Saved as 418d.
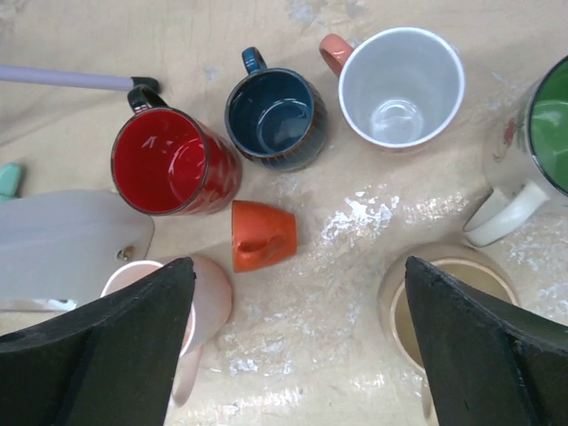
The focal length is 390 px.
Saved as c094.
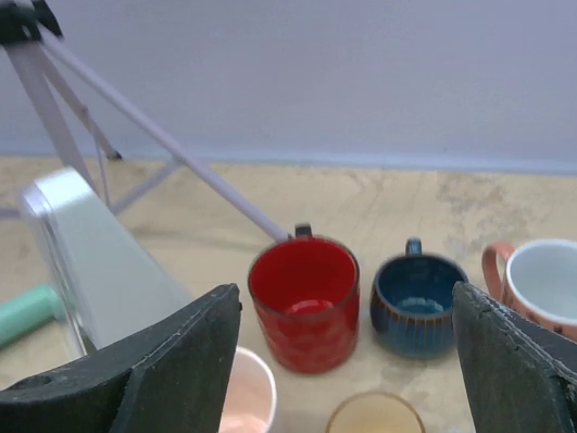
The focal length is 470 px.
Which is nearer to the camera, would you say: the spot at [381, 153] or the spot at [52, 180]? the spot at [52, 180]
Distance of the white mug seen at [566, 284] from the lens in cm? 34.9 cm
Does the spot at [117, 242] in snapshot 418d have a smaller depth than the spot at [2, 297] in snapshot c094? yes
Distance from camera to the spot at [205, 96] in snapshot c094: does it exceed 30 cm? yes
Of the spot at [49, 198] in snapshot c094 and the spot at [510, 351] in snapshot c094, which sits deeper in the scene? the spot at [49, 198] in snapshot c094
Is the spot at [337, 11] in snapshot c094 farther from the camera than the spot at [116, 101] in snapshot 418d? yes
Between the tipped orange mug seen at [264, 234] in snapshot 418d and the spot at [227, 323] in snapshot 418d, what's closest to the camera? the tipped orange mug seen at [264, 234] in snapshot 418d
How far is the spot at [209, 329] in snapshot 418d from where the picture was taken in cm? 33.2 cm
